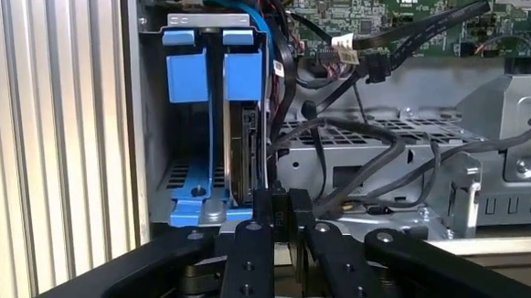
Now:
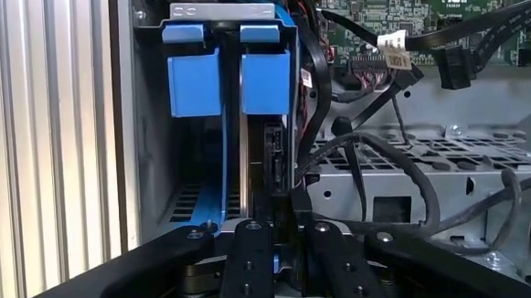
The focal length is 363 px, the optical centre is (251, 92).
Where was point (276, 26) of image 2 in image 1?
[251, 32]
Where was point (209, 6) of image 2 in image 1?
[198, 16]
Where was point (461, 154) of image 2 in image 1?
[408, 131]
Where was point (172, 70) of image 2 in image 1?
[170, 67]
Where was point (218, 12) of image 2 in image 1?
[205, 20]
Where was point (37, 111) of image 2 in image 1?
[42, 97]
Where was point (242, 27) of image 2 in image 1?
[224, 33]
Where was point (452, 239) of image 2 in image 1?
[396, 200]
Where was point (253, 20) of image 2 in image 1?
[233, 27]
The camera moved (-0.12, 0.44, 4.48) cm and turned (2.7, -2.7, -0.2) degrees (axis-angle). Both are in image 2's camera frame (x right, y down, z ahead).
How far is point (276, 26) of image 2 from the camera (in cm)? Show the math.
Match in image 1: (251, 32)
Lens distortion: small
Corrected for the turn = (251, 32) rotated by (-2.7, 2.7, 0.2) degrees = (268, 49)
Parallax in y = 49 - 26 = 23 px
Pixels from centre = 49 - 92 = -43 px
Depth = (focal length · move down - pixels from centre · move ahead) / parallax = (363 · 0.44 - (-43) · 4.48) / 23 = (159.72 - (-192.64)) / 23 = 352.36 / 23 = 15.3 cm
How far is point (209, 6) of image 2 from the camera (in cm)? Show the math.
Match in image 1: (198, 16)
Lens distortion: small
Corrected for the turn = (198, 16) rotated by (-2.7, 2.7, 0.2) degrees = (216, 34)
Parallax in y = 34 - 6 = 28 px
Pixels from centre = 34 - 92 = -58 px
Depth = (focal length · move down - pixels from centre · move ahead) / parallax = (363 · 0.44 - (-58) · 4.48) / 28 = (159.72 - (-259.84)) / 28 = 419.56 / 28 = 15.0 cm
